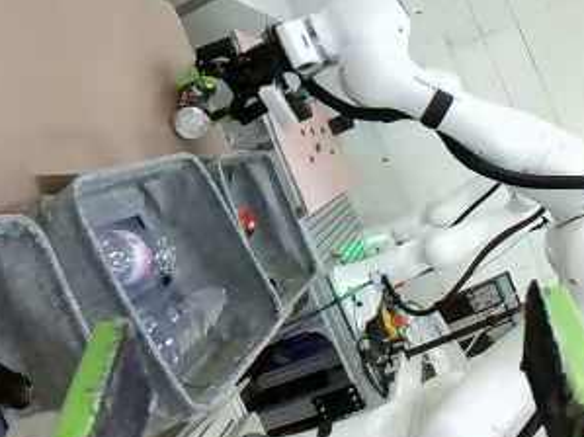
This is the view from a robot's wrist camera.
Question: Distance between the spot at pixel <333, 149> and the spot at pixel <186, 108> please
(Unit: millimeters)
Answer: I'd say 1963 mm.

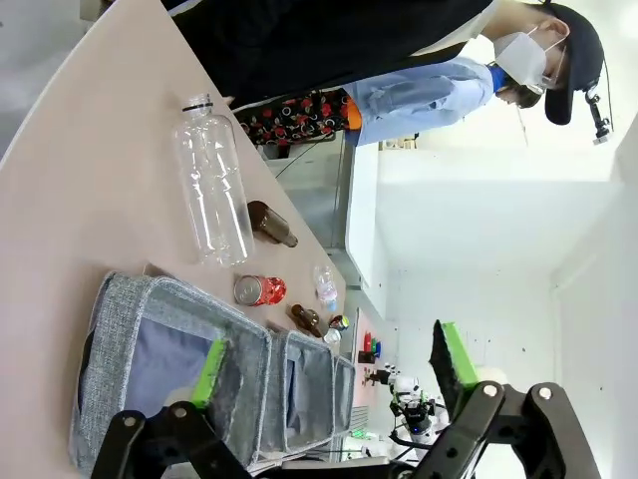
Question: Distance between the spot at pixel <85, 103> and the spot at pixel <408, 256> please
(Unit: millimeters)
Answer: I'd say 3351 mm.

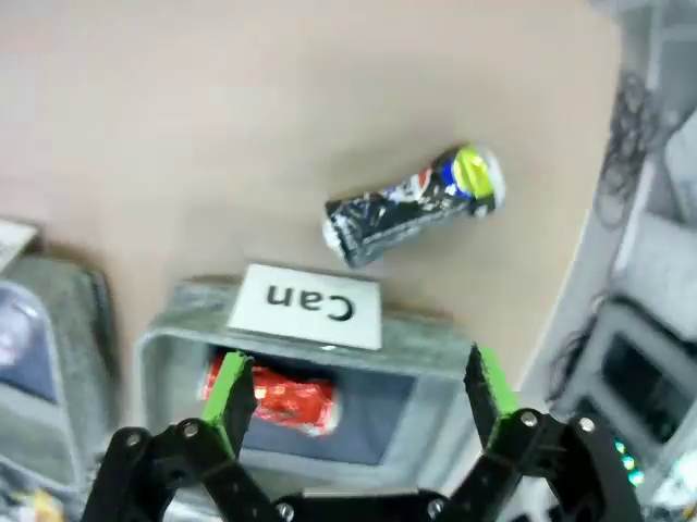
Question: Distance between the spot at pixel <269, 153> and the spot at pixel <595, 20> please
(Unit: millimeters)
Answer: I'd say 322 mm.

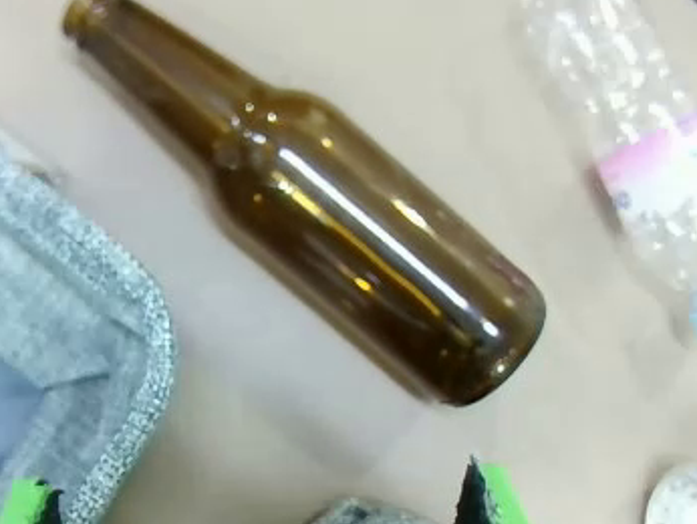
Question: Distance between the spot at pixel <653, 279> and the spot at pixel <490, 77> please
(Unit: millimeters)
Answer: I'd say 118 mm.

